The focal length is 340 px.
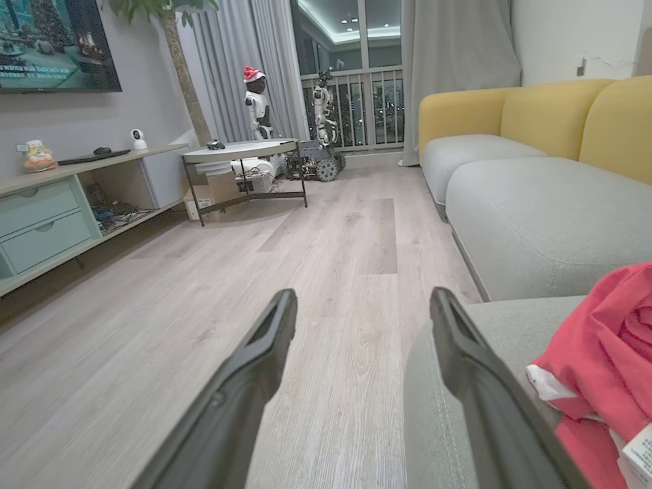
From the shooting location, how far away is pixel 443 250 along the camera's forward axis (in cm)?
148.0

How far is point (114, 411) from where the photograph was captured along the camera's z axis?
90.6 centimetres

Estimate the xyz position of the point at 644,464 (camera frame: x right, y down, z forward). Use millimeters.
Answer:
(206, 143, 193)

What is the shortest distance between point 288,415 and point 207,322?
54.7cm

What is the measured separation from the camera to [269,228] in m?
2.106

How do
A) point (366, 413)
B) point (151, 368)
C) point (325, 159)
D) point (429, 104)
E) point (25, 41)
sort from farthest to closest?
point (325, 159) > point (429, 104) > point (25, 41) > point (151, 368) > point (366, 413)

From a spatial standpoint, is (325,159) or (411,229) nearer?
(411,229)

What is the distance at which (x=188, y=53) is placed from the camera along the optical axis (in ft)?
9.833

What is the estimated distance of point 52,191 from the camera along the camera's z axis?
155.8 centimetres

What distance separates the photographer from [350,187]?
2.815 m

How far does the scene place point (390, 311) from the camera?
1.116 meters

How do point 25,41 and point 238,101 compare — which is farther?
point 238,101

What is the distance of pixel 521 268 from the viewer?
2.318 feet

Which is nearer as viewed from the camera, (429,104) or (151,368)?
(151,368)

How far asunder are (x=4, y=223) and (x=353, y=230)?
146.7 centimetres

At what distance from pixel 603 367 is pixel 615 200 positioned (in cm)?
80.0

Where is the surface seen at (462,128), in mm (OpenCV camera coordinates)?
(1061, -901, 2527)

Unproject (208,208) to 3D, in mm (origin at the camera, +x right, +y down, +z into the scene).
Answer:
(-753, -233, 2279)

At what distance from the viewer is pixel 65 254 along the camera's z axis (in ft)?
5.275

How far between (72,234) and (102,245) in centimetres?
63.3

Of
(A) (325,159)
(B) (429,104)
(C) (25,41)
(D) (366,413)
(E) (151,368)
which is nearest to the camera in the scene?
(D) (366,413)

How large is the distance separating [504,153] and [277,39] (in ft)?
8.757

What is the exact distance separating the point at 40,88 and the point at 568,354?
2403mm
